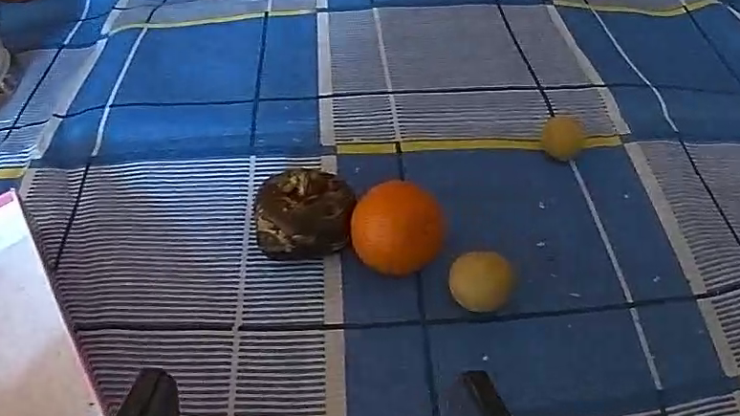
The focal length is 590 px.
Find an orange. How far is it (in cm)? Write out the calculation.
Pixel: (398, 221)
Edge pixels: (363, 262), (430, 194)
Span in pixels = sqrt((430 - 363)**2 + (262 - 194)**2) = 95 px
Physical span ~ 4.0 cm
Depth = focal length * physical span / span in pixels = 590 * 4.0 / 95 = 24.8 cm
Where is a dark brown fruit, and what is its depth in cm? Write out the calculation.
Pixel: (302, 212)
Edge pixels: (304, 167), (304, 258)
Span in pixels = 258 - 167 = 91 px
Physical span ~ 4.1 cm
Depth = focal length * physical span / span in pixels = 590 * 4.1 / 91 = 26.6 cm
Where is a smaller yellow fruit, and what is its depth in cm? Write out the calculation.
Pixel: (483, 277)
Edge pixels: (481, 251), (481, 312)
Span in pixels = 312 - 251 = 61 px
Physical span ~ 2.5 cm
Depth = focal length * physical span / span in pixels = 590 * 2.5 / 61 = 24.2 cm
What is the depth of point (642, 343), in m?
0.22
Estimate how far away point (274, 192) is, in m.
0.26
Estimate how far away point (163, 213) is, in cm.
29.2
